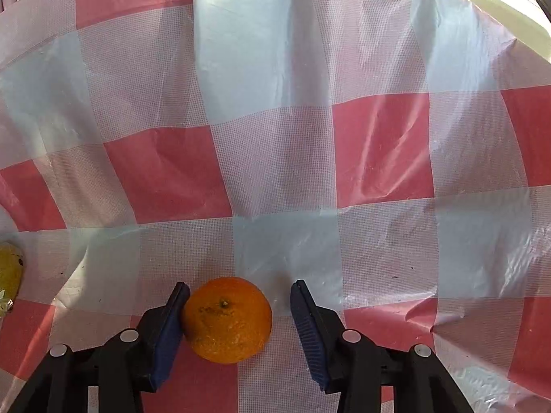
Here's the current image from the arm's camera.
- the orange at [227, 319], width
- 0.037 m
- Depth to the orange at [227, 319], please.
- 0.091 m
